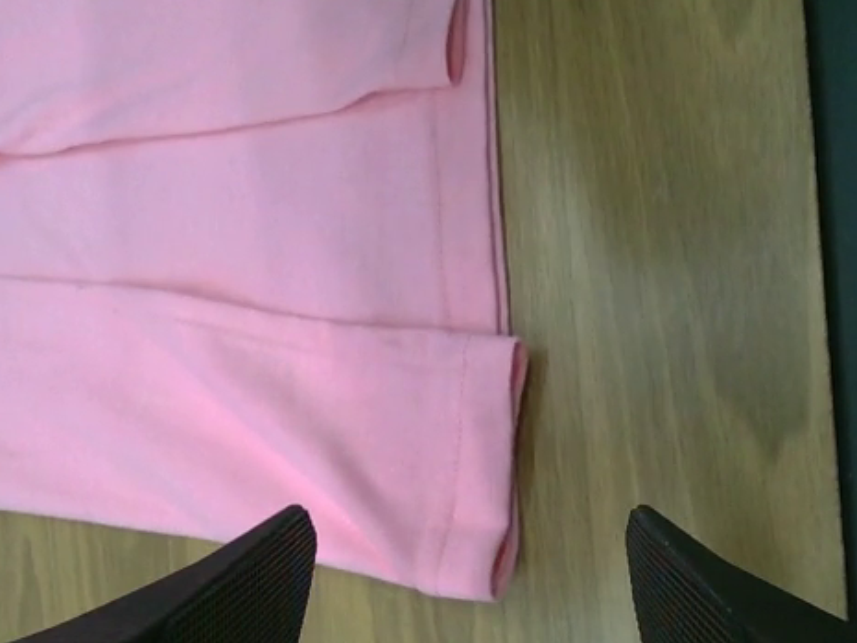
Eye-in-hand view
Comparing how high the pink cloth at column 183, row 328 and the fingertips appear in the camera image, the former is higher.
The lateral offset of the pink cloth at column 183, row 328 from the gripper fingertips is 10.8 cm left.
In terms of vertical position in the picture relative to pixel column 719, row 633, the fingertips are further up.
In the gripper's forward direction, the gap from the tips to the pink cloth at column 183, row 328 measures 11.3 cm.
